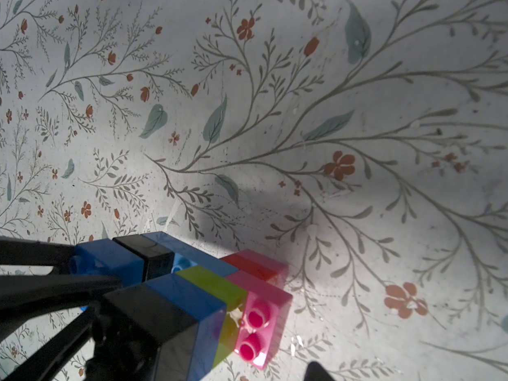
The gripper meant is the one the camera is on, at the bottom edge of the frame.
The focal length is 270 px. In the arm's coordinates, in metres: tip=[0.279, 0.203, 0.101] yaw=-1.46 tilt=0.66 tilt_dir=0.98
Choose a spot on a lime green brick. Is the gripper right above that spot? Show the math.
Lime green brick: pixel (215, 285)
Where the gripper would land: (254, 335)
Offset right in the picture ~ -0.015 m
Offset up in the picture ~ 0.022 m
Picture right, in the arm's axes = (cos(yaw), sin(yaw)) = (cos(-1.46), sin(-1.46)) = (0.111, -0.994)
Picture up, in the arm's axes = (-sin(yaw), cos(yaw)) = (0.994, 0.111)
Move = offset right * picture right + offset up * picture up = -0.015 * (0.111, -0.994) + 0.022 * (0.994, 0.111) = (0.020, 0.017) m
New position = tip + move = (0.279, 0.203) + (0.020, 0.017) = (0.299, 0.220) m
Length of the move = sqrt(0.020**2 + 0.017**2) = 0.026 m
Lined up (within 0.02 m)? 0.026 >= 0.02, so no
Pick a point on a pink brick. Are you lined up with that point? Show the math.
Pink brick: pixel (261, 318)
Where the gripper would land: (254, 335)
Offset right in the picture ~ 0.004 m
Offset up in the picture ~ 0.009 m
Picture right, in the arm's axes = (cos(yaw), sin(yaw)) = (cos(-1.46), sin(-1.46)) = (0.111, -0.994)
Picture up, in the arm's axes = (-sin(yaw), cos(yaw)) = (0.994, 0.111)
Move = offset right * picture right + offset up * picture up = 0.004 * (0.111, -0.994) + 0.009 * (0.994, 0.111) = (0.009, -0.003) m
New position = tip + move = (0.279, 0.203) + (0.009, -0.003) = (0.288, 0.200) m
Length of the move = sqrt(0.009**2 + (-0.003)**2) = 0.009 m
Lined up (within 0.02 m)? 0.009 < 0.02, so yes
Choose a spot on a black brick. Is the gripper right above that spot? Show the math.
Black brick: pixel (151, 318)
Where the gripper would land: (254, 335)
Offset right in the picture ~ -0.014 m
Offset up in the picture ~ 0.022 m
Picture right, in the arm's axes = (cos(yaw), sin(yaw)) = (cos(-1.46), sin(-1.46)) = (0.111, -0.994)
Picture up, in the arm's axes = (-sin(yaw), cos(yaw)) = (0.994, 0.111)
Move = offset right * picture right + offset up * picture up = -0.014 * (0.111, -0.994) + 0.022 * (0.994, 0.111) = (0.020, 0.016) m
New position = tip + move = (0.279, 0.203) + (0.020, 0.016) = (0.299, 0.219) m
Length of the move = sqrt(0.020**2 + 0.016**2) = 0.026 m
Lined up (within 0.02 m)? 0.026 >= 0.02, so no
